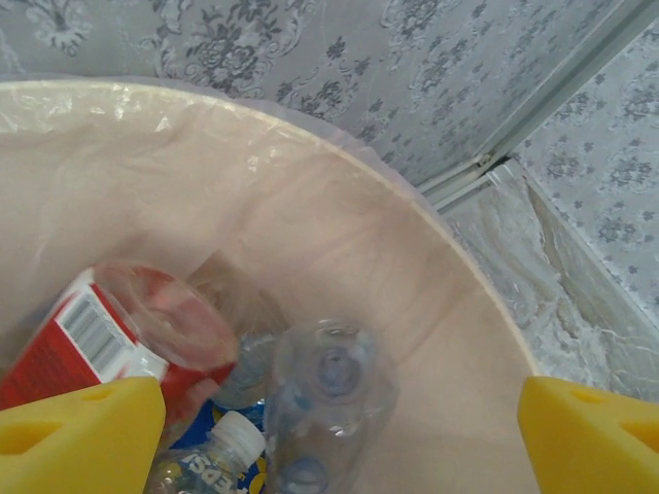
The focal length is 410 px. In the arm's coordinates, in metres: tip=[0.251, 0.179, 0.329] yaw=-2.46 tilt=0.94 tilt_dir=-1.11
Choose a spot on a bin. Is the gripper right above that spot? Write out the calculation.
Bin: at (443, 269)
Where the gripper would land: (257, 427)
Error right in the picture ≈ 0.046 m
Error up in the picture ≈ 0.047 m
Picture right, in the arm's axes = (cos(yaw), sin(yaw)) = (cos(-2.46), sin(-2.46)) = (-0.777, -0.630)
Picture up, in the arm's axes = (-sin(yaw), cos(yaw)) = (0.630, -0.777)
Move = error right × picture right + error up × picture up = 0.046 × (-0.777, -0.630) + 0.047 × (0.630, -0.777) = (-0.006, -0.065) m
Target = tip + move = (0.251, 0.179) + (-0.006, -0.065) = (0.245, 0.114) m
Length of the move = √((-0.006)² + (-0.065)²) = 0.065 m
Lined up (within 0.02 m)? 0.065 ≥ 0.02, so no
